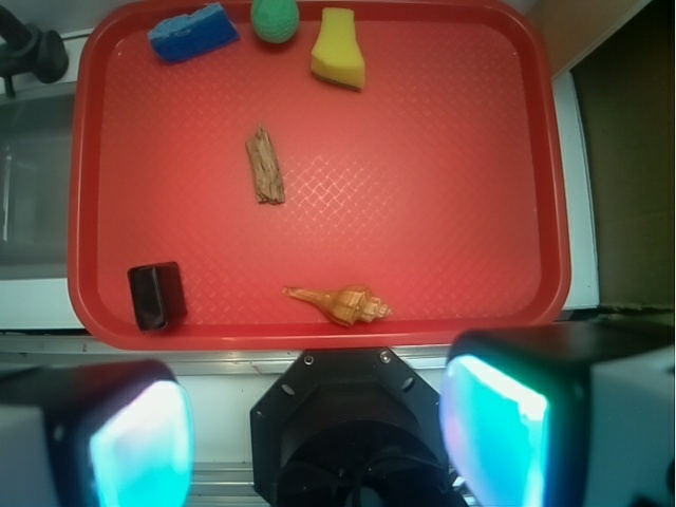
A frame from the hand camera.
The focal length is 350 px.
<question>Let me know the depth of the black box at (157, 296).</question>
<answer>0.24 metres.</answer>
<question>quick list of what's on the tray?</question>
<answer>blue block, green ball, yellow sponge, wood piece, black block, shell</answer>
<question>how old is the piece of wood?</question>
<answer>Can't tell its age from a photo.</answer>
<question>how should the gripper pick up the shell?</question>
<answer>Grip it gently around the thicker middle, since the thin pointed end could snap.</answer>
